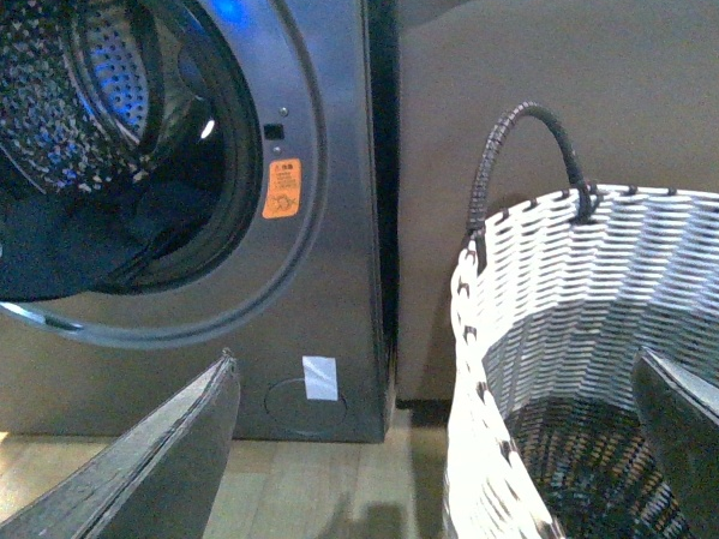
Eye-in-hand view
1. The basket at 585,275 to the left of the fingertips? Reply YES or NO.
NO
2. Moving the gripper left: does that take it toward the dark handle at 526,109? Reply YES or NO.
NO
3. Against the dark handle at 526,109, is the basket at 585,275 down or up in the picture?
down
